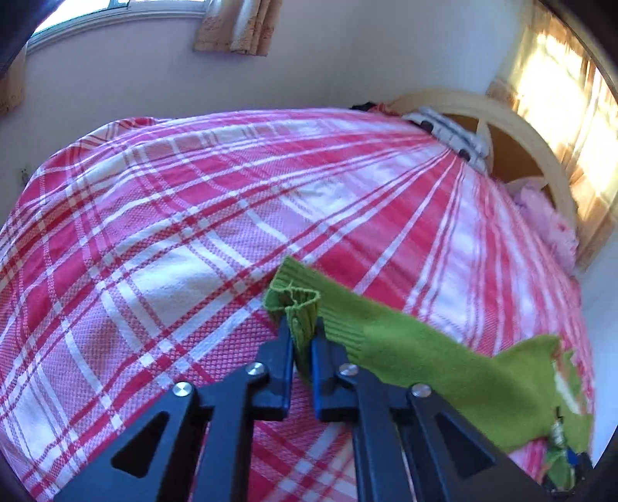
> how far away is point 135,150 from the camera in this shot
roughly 16.8 centimeters
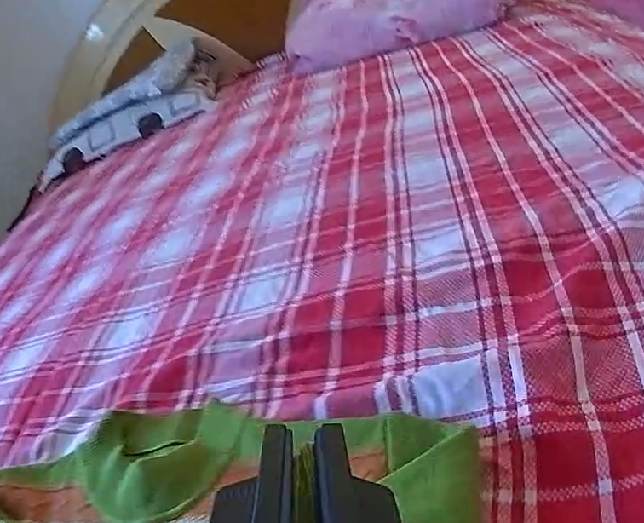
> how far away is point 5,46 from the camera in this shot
roughly 159.7 centimeters
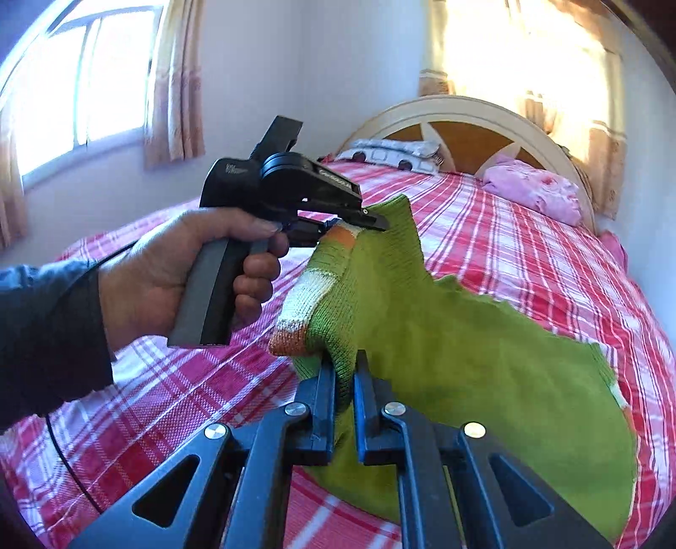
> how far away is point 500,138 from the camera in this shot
roughly 112.4 centimeters
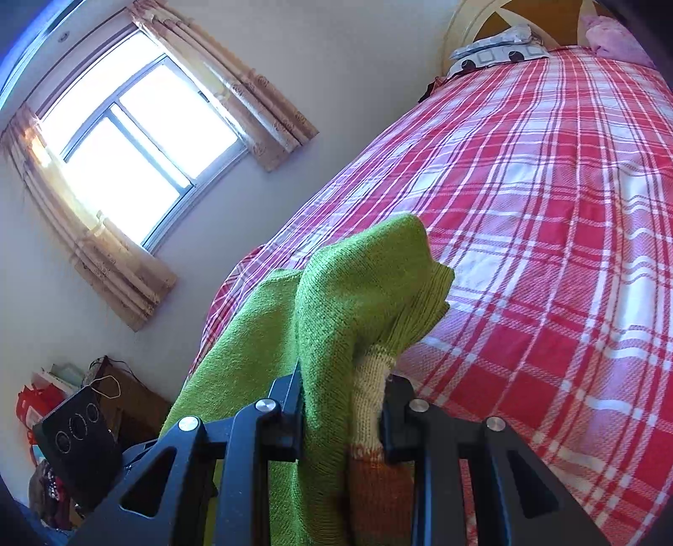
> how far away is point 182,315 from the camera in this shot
roughly 124.7 centimeters
